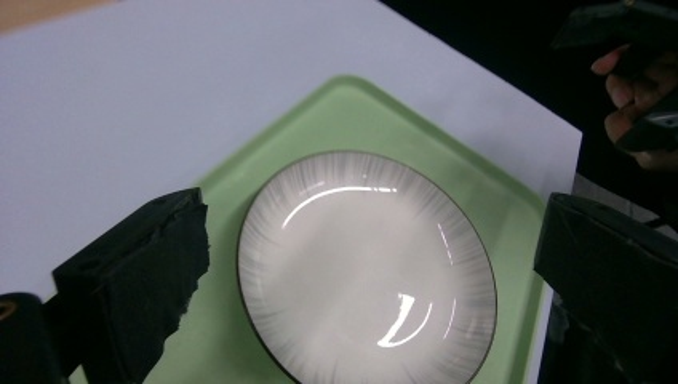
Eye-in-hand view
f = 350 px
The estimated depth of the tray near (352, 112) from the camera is 35.3 centimetres.
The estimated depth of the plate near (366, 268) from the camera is 25.7 centimetres.
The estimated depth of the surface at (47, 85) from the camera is 26.9 centimetres.
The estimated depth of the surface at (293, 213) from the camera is 25.5 centimetres.
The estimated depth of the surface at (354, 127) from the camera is 34.2 centimetres.
